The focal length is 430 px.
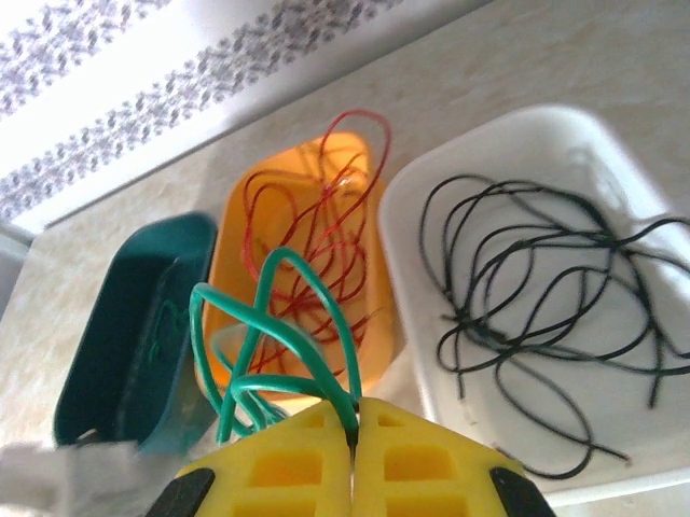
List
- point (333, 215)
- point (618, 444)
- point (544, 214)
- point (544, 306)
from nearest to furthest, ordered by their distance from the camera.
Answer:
point (618, 444) < point (544, 306) < point (544, 214) < point (333, 215)

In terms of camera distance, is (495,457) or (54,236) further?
(54,236)

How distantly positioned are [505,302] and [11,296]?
812 mm

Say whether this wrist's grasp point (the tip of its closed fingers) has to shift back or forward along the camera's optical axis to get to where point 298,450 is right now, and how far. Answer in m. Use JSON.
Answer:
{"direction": "back", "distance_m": 0.023}

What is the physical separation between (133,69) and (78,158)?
21.2 cm

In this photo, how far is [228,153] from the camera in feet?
1.957

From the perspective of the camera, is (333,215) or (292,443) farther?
(333,215)

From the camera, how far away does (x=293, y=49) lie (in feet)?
1.772

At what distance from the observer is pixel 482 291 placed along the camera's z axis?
32.5cm

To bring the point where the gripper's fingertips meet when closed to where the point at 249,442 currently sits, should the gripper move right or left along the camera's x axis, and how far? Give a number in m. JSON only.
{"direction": "left", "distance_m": 0.017}

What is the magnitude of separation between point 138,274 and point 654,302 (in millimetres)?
501

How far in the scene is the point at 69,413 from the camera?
0.413 meters

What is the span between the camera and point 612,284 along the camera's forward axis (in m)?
0.283

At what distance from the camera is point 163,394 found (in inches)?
17.36

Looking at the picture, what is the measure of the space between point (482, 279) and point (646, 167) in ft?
0.473

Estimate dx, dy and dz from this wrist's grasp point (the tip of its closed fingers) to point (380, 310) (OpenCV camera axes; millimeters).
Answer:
(24, -2, 205)

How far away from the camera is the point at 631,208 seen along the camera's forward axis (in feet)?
0.885

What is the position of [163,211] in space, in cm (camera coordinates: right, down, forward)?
(-26.2, -7.4, 61.0)

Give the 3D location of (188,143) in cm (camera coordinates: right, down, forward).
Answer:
(-24.5, -18.6, 65.9)

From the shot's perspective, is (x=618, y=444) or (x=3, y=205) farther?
(x=3, y=205)

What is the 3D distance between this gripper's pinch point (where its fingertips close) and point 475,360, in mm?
233

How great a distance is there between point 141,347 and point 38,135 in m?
0.398

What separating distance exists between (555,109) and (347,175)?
19.1cm

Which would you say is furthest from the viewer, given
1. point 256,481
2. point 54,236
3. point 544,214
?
point 54,236

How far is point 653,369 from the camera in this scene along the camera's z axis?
251mm

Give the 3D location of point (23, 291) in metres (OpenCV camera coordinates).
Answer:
(-0.550, 0.048, 0.716)

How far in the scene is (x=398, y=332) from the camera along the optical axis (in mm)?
345
